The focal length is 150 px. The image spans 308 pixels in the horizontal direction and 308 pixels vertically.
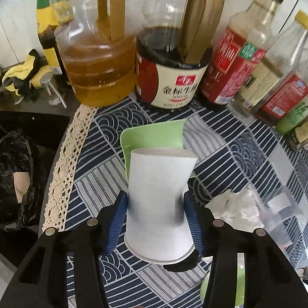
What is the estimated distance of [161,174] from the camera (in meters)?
0.097

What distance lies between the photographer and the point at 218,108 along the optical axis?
0.781 ft

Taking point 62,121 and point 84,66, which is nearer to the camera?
point 84,66

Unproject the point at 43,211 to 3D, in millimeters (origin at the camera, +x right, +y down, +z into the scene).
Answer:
(-162, 82, 160)

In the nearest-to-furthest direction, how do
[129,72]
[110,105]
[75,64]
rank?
[75,64] → [129,72] → [110,105]

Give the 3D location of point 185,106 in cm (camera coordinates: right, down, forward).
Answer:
(5.1, -7.7, 23.0)

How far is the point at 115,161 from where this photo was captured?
7.79 inches

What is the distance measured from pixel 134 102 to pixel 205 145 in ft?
0.441

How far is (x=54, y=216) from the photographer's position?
0.525 feet

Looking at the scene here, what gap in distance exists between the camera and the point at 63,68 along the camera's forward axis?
0.195 meters

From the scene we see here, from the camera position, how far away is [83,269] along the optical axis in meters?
0.041

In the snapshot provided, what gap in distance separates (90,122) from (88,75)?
0.077 metres

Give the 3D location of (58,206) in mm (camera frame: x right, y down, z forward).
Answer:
(-133, 72, 166)

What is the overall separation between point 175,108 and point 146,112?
0.047m

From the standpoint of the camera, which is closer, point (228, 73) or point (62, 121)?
point (228, 73)

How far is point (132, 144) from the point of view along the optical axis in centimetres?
17.3

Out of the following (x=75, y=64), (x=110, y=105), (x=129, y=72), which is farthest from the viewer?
(x=110, y=105)

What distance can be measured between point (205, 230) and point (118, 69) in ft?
0.668

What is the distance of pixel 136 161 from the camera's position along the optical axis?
0.104 m

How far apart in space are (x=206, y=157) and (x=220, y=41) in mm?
173

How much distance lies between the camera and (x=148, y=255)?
0.101 metres

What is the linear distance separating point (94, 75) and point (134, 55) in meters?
0.060

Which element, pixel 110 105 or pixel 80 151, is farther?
pixel 110 105
